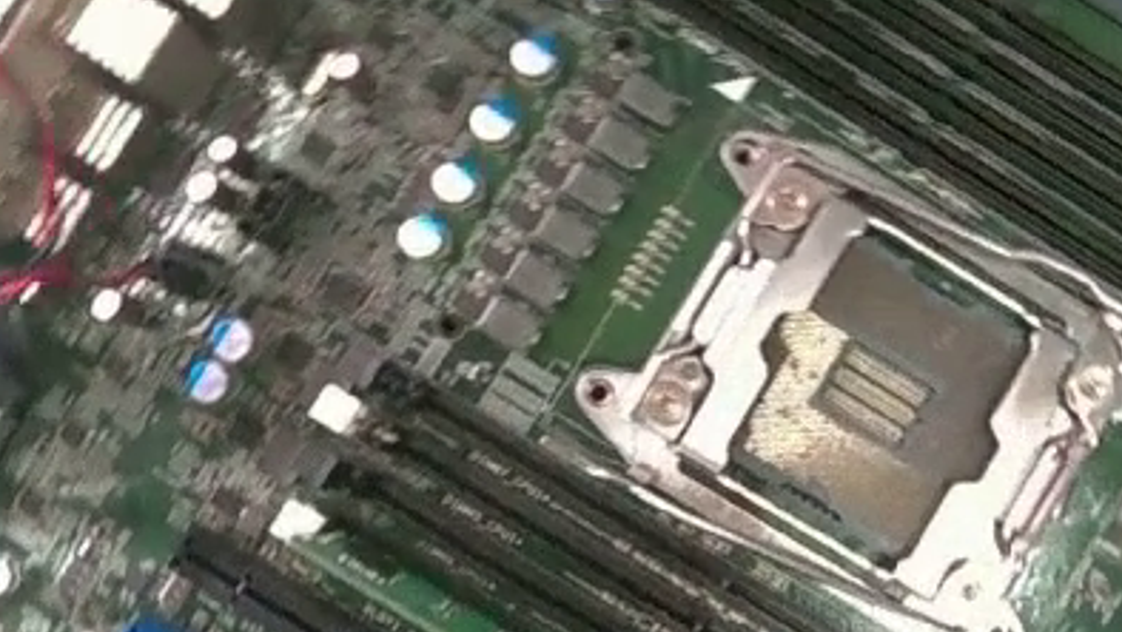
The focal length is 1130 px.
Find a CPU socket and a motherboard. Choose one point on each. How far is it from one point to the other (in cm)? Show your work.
CPU socket: pixel (878, 394), depth ≈ 22.4 cm
Motherboard: pixel (676, 314), depth ≈ 22.4 cm
Offset across the image ≈ 4.3 cm
Depth offset = 22.4 - 22.4 = 0.0 cm
Distance = √(offset across the image² + depth offset²) = √(4.3² + 0.0²) = 4.3 cm
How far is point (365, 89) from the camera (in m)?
0.22
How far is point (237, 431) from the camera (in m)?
0.22
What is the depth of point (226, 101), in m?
0.22
